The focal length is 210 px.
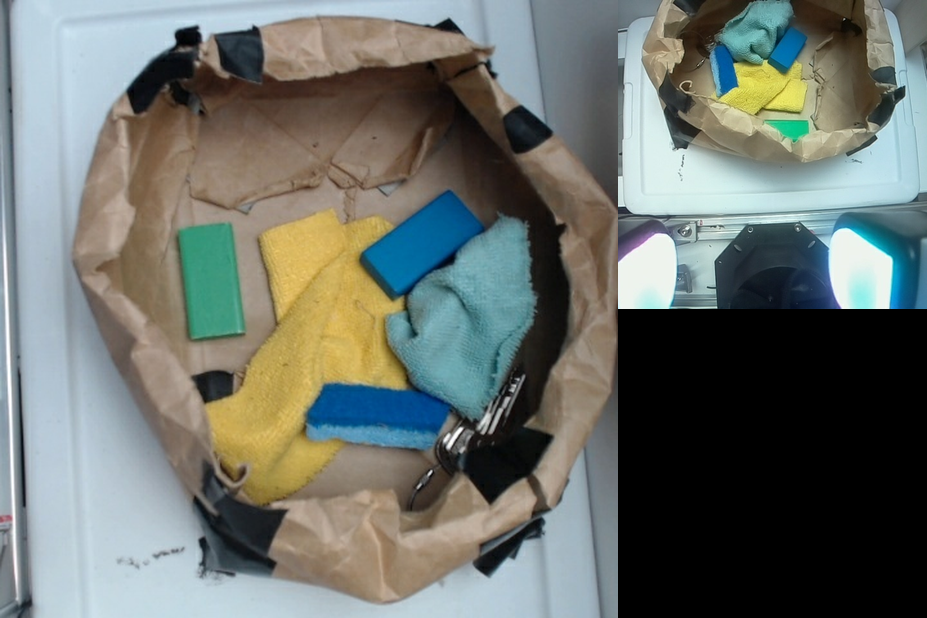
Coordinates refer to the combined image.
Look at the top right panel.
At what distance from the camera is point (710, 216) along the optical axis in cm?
27.4

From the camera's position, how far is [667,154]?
0.273 metres

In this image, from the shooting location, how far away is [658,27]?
0.188m

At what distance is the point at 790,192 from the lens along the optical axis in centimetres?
28.7

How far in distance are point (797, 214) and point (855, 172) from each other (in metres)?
0.098

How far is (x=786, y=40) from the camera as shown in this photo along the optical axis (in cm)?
28.8

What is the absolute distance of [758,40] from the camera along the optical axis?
265mm

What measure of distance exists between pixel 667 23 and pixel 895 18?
33.2 centimetres

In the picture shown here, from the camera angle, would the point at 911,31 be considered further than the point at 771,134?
Yes

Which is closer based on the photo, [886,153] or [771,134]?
[771,134]

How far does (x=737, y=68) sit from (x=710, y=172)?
0.145 m

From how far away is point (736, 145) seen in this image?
203 millimetres

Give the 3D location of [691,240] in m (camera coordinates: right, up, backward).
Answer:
(-0.106, -0.115, -0.266)

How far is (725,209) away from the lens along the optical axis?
0.904 feet

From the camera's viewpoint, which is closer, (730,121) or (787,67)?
(730,121)

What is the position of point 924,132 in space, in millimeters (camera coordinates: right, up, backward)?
(221, 31, -318)

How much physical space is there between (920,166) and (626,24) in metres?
0.483

